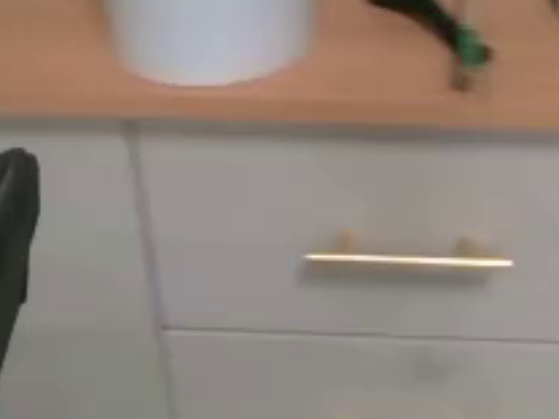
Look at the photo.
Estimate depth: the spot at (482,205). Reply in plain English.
It's roughly 591 mm from the lens.
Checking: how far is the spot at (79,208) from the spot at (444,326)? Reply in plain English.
Estimated: 281 mm.
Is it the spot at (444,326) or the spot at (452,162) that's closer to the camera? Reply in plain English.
The spot at (452,162) is nearer.
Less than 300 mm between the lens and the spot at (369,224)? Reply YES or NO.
NO
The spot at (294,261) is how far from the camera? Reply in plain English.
Approximately 636 mm.
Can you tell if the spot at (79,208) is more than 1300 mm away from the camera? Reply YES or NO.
NO
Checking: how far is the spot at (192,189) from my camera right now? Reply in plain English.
Roughly 602 mm.
